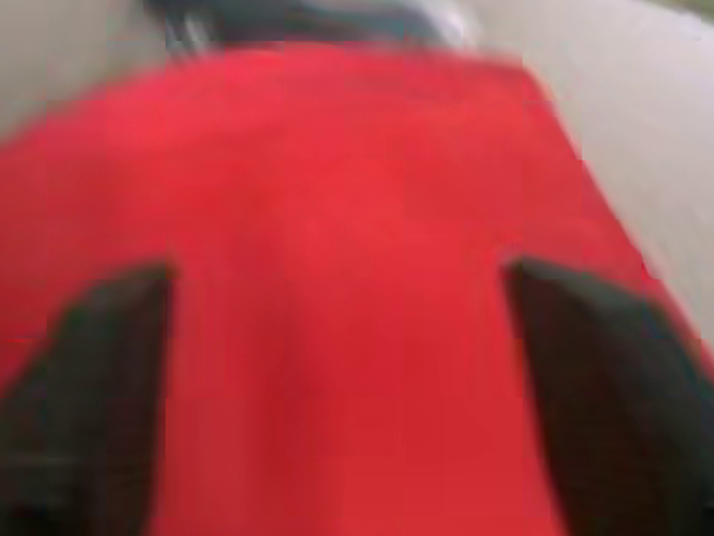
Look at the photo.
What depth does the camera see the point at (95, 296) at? Approximately 3.1 in.
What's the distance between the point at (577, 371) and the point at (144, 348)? That's roughly 1.8 in.
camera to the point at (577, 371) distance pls Roughly 3.2 in.
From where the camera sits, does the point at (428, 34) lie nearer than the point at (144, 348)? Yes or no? no
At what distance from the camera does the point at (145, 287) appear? 3.3 in or so.
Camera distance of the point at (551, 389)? It's about 3.5 in away.
